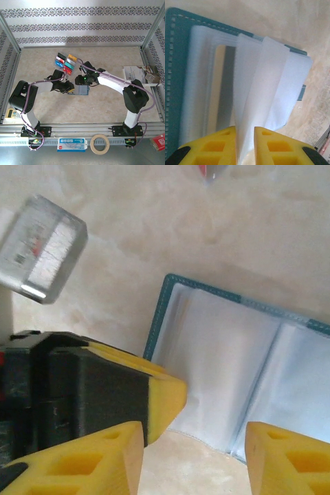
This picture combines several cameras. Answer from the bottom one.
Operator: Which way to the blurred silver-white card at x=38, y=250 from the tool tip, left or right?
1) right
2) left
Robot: 2
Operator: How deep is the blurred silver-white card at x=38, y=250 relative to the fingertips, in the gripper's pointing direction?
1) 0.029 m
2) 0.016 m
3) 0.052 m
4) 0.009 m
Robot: 3
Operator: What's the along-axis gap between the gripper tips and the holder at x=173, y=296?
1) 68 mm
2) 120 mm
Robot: 2
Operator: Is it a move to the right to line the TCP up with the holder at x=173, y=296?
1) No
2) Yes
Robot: 1
